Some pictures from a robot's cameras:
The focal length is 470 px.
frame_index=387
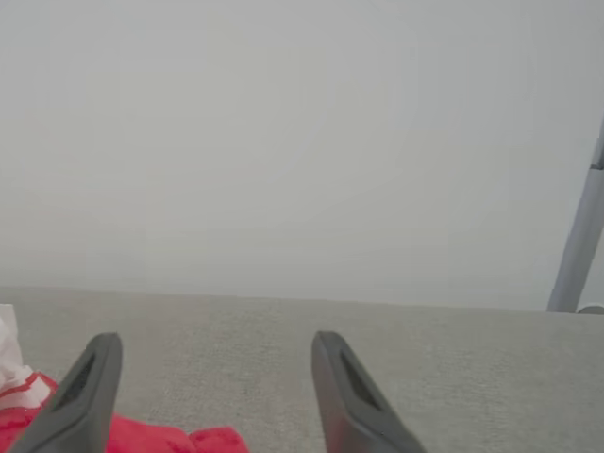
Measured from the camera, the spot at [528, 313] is 19.0 inches away.
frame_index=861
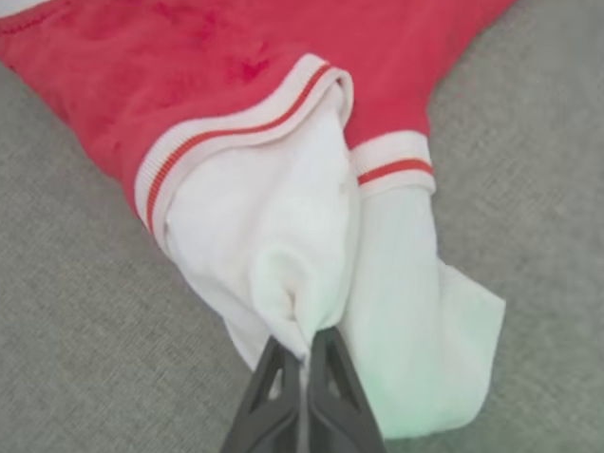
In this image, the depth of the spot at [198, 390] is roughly 5.7 inches.
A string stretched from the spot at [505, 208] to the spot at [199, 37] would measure 4.5 inches.
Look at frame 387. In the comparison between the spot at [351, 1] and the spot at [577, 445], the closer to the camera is the spot at [577, 445].
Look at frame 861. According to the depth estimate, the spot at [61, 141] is 7.0 inches from the camera.
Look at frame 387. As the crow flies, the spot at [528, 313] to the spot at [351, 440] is 17.8 inches.
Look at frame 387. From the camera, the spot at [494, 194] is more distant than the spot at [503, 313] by 5.4 inches.
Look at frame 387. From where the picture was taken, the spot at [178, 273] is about 25.2 inches away.
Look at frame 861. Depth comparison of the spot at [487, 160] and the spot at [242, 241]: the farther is the spot at [487, 160].
